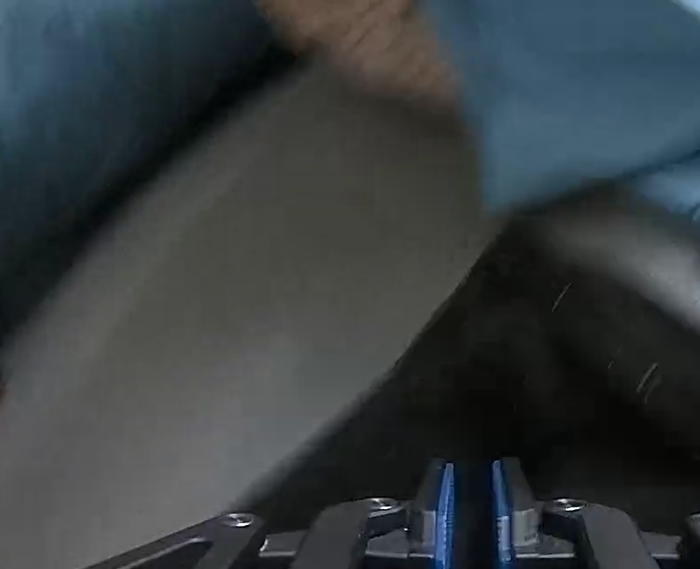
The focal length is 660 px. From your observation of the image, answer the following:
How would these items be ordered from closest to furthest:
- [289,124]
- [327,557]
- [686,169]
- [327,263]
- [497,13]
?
[327,557], [686,169], [497,13], [327,263], [289,124]

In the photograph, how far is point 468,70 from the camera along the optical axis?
0.189 metres

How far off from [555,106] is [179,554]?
145 mm

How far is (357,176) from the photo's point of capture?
26.1 centimetres

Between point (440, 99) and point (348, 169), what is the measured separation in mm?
48

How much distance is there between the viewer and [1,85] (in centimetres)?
50.9

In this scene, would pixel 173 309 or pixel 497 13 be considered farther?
pixel 173 309

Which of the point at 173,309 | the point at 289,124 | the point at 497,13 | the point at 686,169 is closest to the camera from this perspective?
the point at 686,169

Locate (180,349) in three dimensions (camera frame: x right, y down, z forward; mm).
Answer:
(-70, 25, 263)

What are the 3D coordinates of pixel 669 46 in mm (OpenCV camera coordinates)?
(78, -62, 145)

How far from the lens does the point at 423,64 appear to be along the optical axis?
24.9cm

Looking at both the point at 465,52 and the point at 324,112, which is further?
the point at 324,112

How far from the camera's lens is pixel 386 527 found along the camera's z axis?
0.093m

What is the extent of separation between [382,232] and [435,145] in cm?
4.4

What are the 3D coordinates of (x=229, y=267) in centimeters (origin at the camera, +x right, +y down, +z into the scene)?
(-5.2, -0.8, 28.1)

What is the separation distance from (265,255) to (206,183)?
0.144 meters

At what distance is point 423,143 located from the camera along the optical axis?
0.807ft

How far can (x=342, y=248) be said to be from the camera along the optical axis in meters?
0.229

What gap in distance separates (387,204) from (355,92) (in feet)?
0.410

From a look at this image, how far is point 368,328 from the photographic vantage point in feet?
0.618

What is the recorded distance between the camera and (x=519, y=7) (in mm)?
170

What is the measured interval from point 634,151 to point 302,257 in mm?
129
